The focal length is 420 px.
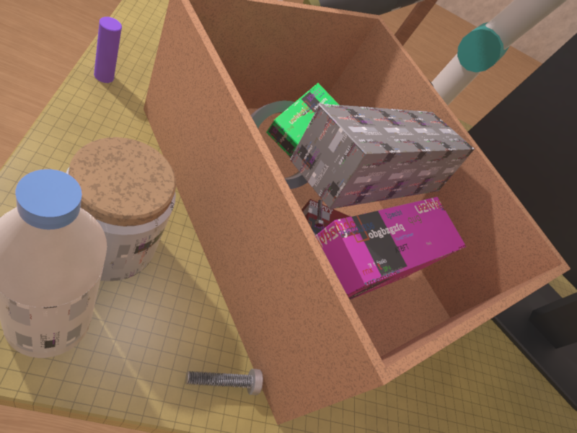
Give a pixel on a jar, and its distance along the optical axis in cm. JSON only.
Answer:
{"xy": [125, 200], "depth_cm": 32.3}

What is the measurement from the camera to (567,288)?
0.735m

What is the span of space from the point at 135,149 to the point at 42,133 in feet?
0.569

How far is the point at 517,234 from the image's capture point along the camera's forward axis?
0.476 meters

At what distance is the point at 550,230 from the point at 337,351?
433mm

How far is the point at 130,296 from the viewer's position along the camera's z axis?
40.1cm

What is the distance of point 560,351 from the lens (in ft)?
2.034

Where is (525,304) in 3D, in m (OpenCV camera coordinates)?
(0.363, 0.135, 0.642)

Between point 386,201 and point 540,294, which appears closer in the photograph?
point 386,201

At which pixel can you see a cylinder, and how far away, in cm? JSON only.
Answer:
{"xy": [107, 49], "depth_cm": 48.8}

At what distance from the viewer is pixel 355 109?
1.312 ft

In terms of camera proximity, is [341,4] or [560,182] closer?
[560,182]

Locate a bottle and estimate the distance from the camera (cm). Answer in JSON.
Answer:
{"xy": [48, 265], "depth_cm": 23.7}

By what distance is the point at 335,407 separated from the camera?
17.01 inches

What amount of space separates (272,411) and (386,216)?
0.218 meters

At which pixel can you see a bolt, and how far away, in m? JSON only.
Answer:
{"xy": [319, 214], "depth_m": 0.511}

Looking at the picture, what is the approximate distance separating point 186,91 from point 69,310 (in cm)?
24.2

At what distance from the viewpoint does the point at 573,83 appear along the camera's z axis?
49.3 cm

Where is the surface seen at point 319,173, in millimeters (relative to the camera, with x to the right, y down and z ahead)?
(29, -39, 382)

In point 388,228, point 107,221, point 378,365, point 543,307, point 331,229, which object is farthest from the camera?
point 543,307

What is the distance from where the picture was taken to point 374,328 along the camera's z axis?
0.503 metres
